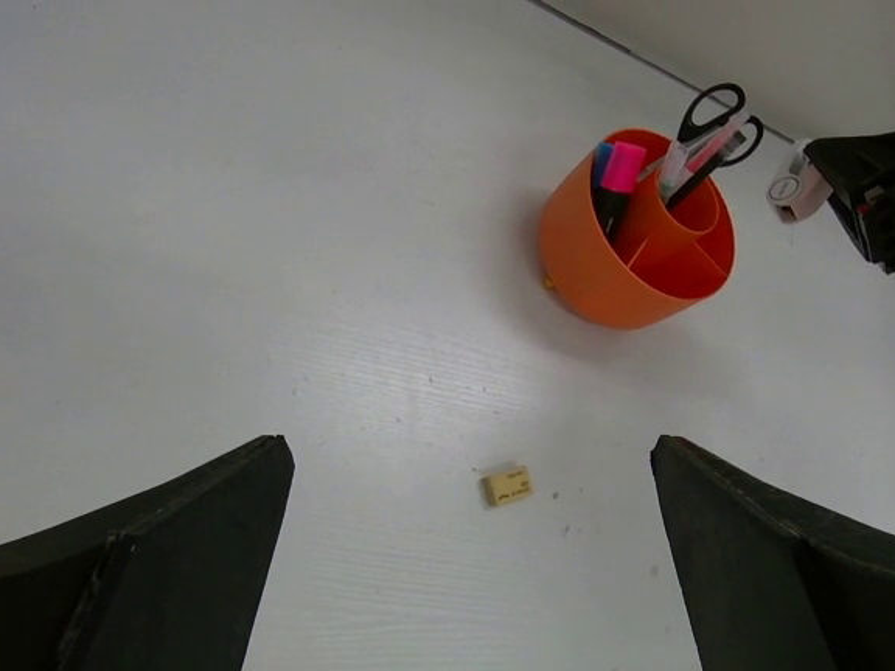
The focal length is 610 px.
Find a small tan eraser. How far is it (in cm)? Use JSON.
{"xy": [507, 488], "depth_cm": 43.9}
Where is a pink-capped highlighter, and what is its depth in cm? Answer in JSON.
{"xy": [626, 159], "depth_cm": 43.3}
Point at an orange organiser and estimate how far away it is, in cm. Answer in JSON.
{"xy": [668, 263], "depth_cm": 49.5}
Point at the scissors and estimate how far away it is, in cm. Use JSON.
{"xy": [696, 131], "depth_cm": 49.3}
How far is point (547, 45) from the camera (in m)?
0.602
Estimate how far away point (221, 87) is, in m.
0.432
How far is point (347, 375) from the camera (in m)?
0.419
